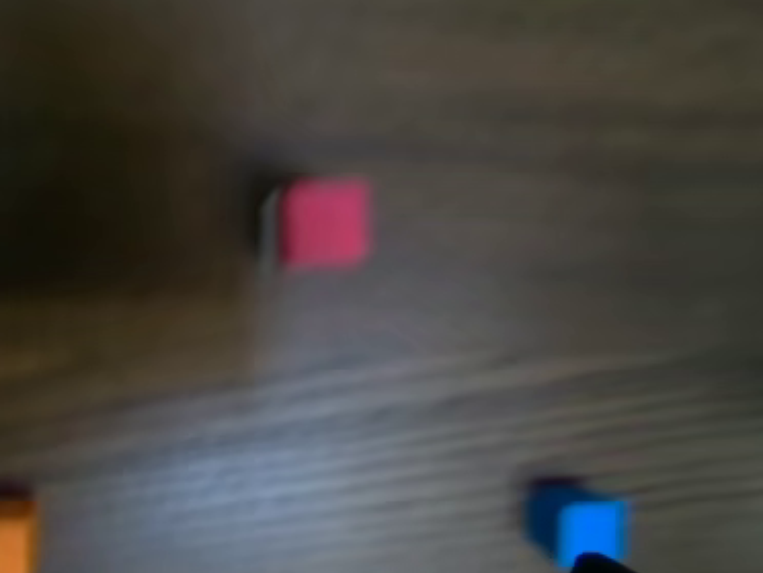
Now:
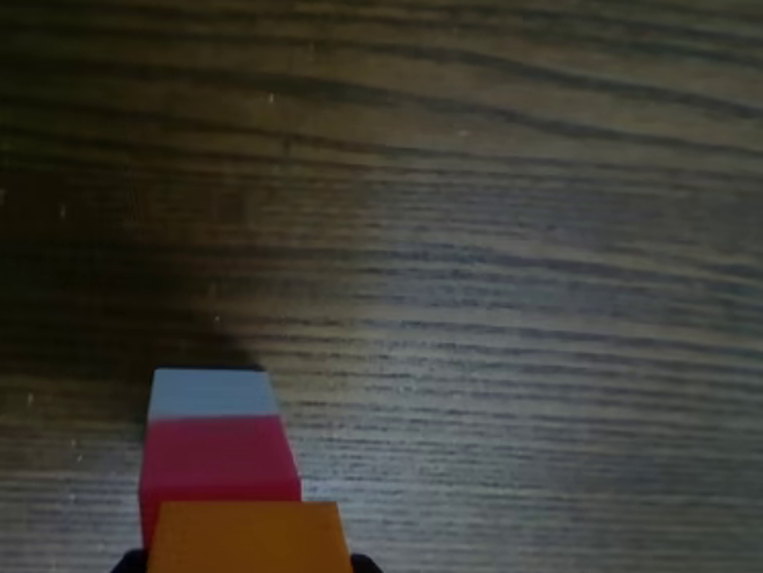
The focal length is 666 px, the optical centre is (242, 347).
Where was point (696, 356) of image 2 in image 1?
[545, 230]
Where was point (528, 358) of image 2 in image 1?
[453, 230]
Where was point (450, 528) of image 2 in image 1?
[420, 335]
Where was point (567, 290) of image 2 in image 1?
[469, 191]
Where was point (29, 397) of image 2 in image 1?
[181, 250]
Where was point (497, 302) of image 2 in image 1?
[433, 198]
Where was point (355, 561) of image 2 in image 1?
on the gripper
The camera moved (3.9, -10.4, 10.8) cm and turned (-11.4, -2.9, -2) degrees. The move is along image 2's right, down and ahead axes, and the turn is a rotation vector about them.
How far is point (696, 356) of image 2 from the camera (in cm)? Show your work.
In image 1: (545, 230)
Lens distortion: small
Corrected for the turn = (545, 230) rotated by (11.4, 2.9, 2) degrees = (612, 94)
Parallax in y = 94 - 356 = -262 px
Pixels from centre = 94 - 347 = -253 px
Depth = (focal length * move down - pixels from centre * move ahead) / parallax = (666 * (-10.4) - (-253) * 10.8) / (-262) = (-6926.4 - (-2732.4)) / (-262) = -4194 / (-262) = 16.0 cm
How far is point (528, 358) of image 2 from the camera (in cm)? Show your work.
In image 1: (453, 230)
Lens distortion: small
Corrected for the turn = (453, 230) rotated by (11.4, 2.9, 2) degrees = (511, 92)
Parallax in y = 92 - 358 = -266 px
Pixels from centre = 92 - 347 = -255 px
Depth = (focal length * move down - pixels from centre * move ahead) / parallax = (666 * (-10.4) - (-255) * 10.8) / (-266) = (-6926.4 - (-2754)) / (-266) = -4172.4 / (-266) = 15.7 cm
